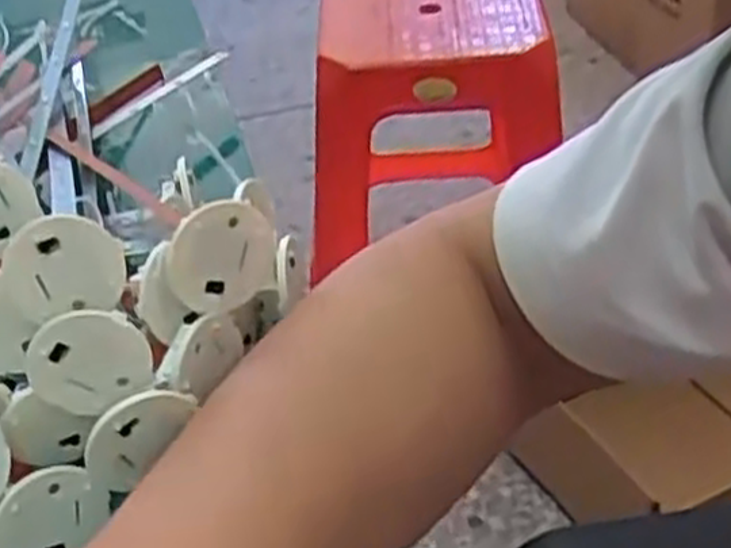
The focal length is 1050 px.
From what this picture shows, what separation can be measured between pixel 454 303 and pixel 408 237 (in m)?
0.048

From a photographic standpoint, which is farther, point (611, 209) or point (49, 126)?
point (49, 126)

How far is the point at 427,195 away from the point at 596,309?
1323 mm

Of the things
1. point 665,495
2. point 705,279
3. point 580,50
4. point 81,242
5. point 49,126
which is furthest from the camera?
point 580,50

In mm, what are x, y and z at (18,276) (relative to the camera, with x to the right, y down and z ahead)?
(-112, 1, 331)

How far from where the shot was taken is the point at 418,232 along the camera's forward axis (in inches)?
14.40

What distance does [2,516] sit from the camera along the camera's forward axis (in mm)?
312

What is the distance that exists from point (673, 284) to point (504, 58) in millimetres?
901

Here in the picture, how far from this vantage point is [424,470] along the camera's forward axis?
1.024ft

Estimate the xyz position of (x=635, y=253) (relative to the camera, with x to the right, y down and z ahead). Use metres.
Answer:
(0.078, -0.006, 0.310)

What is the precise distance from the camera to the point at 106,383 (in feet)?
1.090

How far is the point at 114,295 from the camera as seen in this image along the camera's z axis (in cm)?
34.3

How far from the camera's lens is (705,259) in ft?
0.981

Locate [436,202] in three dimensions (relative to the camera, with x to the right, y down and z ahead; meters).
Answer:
(0.111, -0.113, 1.663)

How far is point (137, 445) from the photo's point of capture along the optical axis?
32.1 centimetres

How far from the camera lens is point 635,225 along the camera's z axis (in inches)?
12.21

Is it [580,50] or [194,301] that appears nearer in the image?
[194,301]

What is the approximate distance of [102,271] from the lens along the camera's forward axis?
33.9cm

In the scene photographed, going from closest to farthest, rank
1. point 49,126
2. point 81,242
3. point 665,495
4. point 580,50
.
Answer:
point 81,242 < point 49,126 < point 665,495 < point 580,50

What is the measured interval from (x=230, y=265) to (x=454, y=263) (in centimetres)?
7.5

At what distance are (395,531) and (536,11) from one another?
1.012 m

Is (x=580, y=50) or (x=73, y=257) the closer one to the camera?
(x=73, y=257)

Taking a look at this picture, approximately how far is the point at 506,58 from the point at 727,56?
2.914 ft
